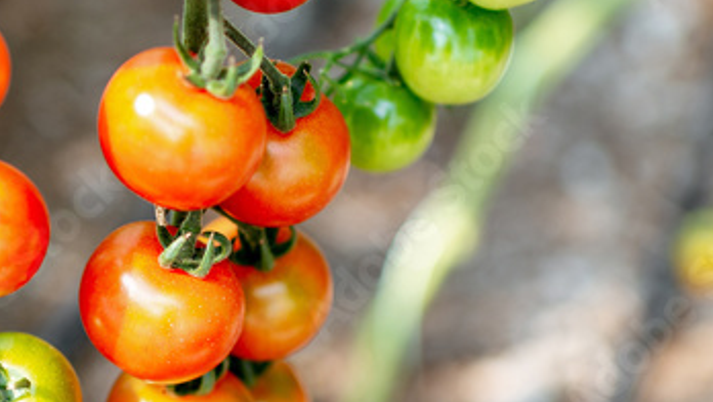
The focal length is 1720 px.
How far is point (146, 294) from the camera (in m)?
0.353
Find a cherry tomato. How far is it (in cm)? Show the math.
Pixel: (177, 134)
Opposite edges: (103, 93), (250, 173)
Span in pixels = sqrt((250 - 103)**2 + (173 - 93)**2) = 167 px
Actual span ~ 3.2 cm
Depth = focal length * actual span / span in pixels = 1720 * 3.2 / 167 = 33.0 cm
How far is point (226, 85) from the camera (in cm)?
32.3
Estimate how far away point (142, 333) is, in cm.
35.4
